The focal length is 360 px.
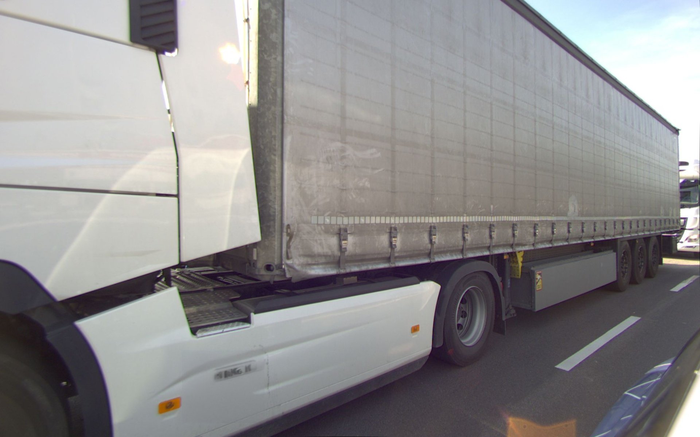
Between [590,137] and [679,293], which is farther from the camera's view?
[679,293]

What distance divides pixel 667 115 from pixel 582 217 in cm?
635

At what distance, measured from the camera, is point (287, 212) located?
2.28m

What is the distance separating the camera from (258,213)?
2159mm

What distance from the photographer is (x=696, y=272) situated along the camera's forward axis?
9.47 metres

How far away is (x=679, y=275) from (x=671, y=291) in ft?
8.51

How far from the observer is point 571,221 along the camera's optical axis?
517 cm

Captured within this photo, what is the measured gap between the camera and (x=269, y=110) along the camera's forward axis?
7.46 feet

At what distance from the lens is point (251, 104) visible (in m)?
2.10

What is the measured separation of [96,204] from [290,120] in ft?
3.75

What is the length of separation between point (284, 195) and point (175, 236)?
68 cm

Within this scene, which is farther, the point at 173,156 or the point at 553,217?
the point at 553,217

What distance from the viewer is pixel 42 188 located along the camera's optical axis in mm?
1528

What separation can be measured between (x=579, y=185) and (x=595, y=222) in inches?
31.3

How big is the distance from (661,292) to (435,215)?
22.3 feet

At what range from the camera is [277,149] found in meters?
2.28

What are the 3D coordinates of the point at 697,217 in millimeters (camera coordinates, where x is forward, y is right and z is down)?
(12729, 12400, 94)

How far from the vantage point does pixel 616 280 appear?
23.4 feet

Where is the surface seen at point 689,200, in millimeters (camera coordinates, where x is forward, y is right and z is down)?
(12979, 12359, -483)

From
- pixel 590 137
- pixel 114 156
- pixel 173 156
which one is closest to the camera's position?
pixel 114 156

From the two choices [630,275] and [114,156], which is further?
[630,275]

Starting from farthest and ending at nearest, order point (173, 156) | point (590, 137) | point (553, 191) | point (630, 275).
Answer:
point (630, 275)
point (590, 137)
point (553, 191)
point (173, 156)

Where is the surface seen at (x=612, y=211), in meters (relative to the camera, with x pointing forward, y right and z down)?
(6.37, 4.70, -0.05)
